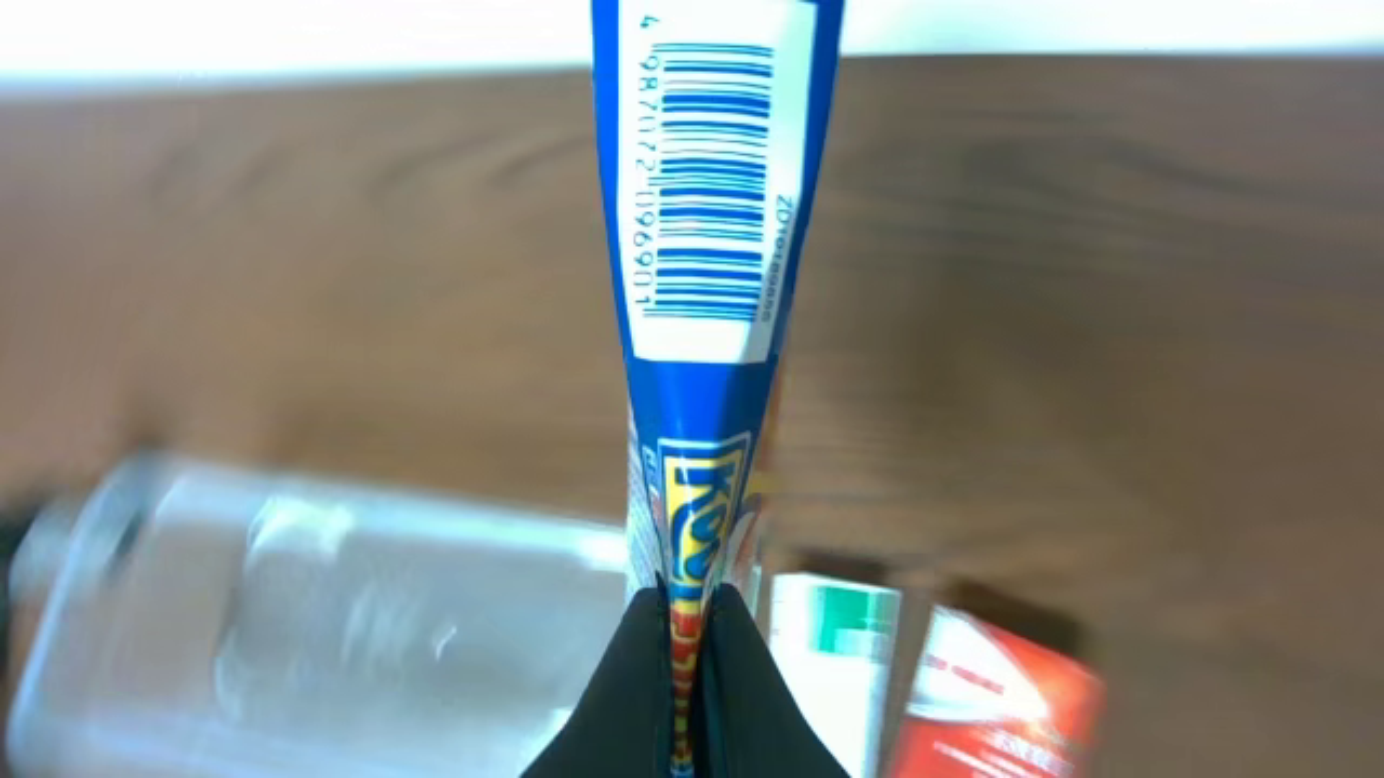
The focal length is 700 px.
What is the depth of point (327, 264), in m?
0.49
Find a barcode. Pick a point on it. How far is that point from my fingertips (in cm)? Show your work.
Where the fingertips would meet: pixel (684, 643), depth ≈ 9.5 cm
Barcode: pixel (708, 182), depth ≈ 7.7 cm
Ahead = object depth - fingertip depth = 7.7 - 9.5 = -1.8 cm
Right of the fingertips ≈ 0.3 cm
Down from the fingertips ≈ -5.7 cm
Distance = √(ahead² + right² + down²) = √((-1.8)² + 0.3² + (-5.7)²) = 6.0 cm
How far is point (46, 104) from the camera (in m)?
0.59
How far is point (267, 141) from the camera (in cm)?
53.6
